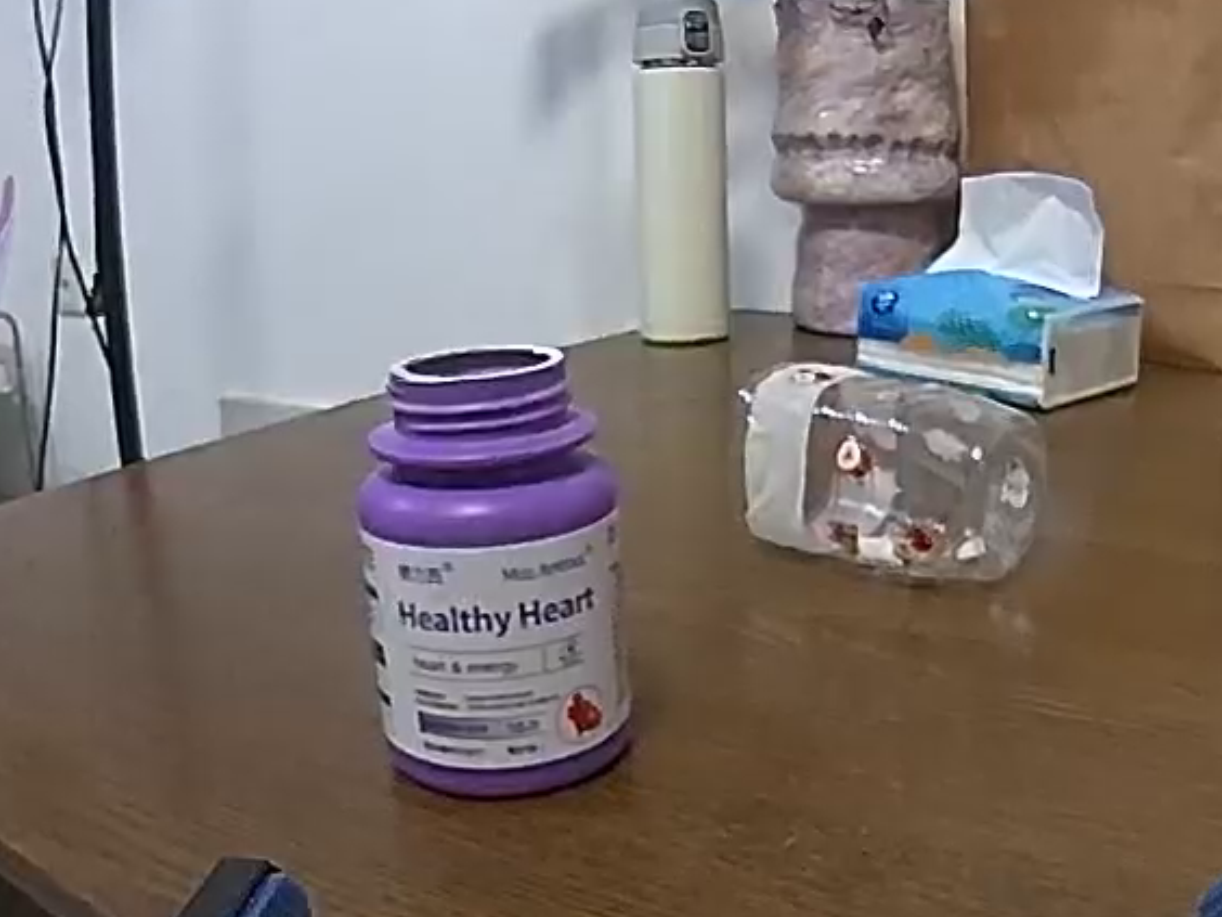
the bottle located at (913, 478) tip-to-tip length (mm):
102
the bottle located at (913, 478) - width (mm):
63
the tissue box distance from viewpoint (mm):
697
3D distance between the bottle located at (913, 478) and the vase located at (865, 68) (mm):
500
